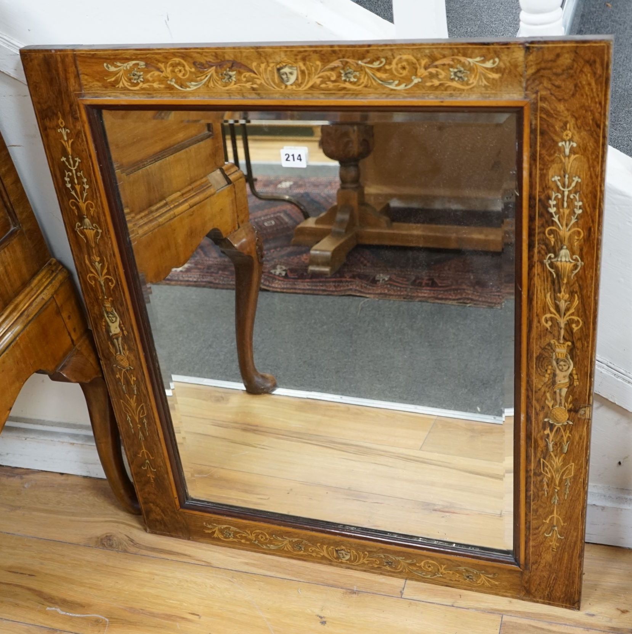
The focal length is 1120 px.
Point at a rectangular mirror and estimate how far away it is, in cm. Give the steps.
Position in the image: (346, 292)
Endpoints: (92, 47), (581, 571)
Span in pixels = √((581 − 92)² + (571 − 47)²) = 717 px
Real span ≈ 96.2 cm
Depth = focal length × real span / span in pixels = 1120 × 96.2 / 717 = 150.3 cm
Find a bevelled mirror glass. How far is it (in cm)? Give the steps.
Position in the image: (336, 310)
Endpoints: (230, 112), (462, 546)
Span in pixels = √((462 − 230)² + (546 − 112)²) = 492 px
Real span ≈ 68.2 cm
Depth = focal length × real span / span in pixels = 1120 × 68.2 / 492 = 155.3 cm
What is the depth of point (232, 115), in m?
1.40
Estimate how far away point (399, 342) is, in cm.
155.9
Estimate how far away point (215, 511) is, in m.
1.68
